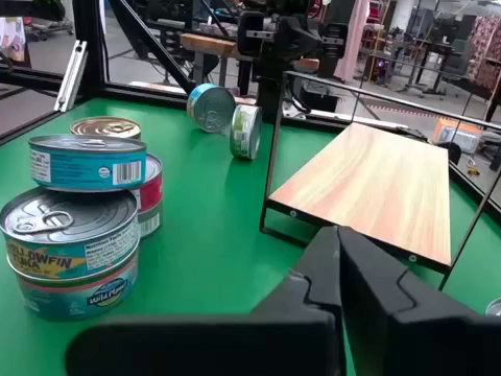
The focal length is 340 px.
From the current fingertip position, the tin beneath at x=73, y=299 is reached by moving 170 millimeters to the left, 102 millimeters down and 98 millimeters forward.
The sideways correction needed to align the end effector with the silver lid at x=47, y=217 is 180 millimeters to the left.
The side of the gripper that the blue-labelled can at x=85, y=162 is on is the left.
